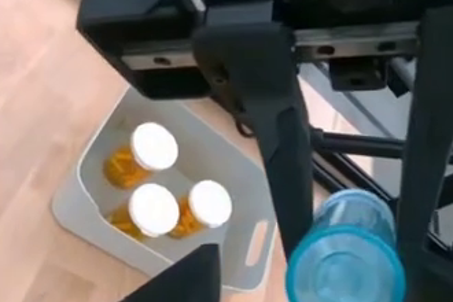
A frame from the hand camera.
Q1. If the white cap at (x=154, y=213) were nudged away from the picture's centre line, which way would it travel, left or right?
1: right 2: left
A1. 2

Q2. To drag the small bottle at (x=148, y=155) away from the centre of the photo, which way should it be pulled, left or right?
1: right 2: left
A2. 2

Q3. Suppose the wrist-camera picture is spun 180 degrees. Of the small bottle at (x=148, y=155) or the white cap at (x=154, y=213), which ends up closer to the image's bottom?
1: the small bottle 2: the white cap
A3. 1

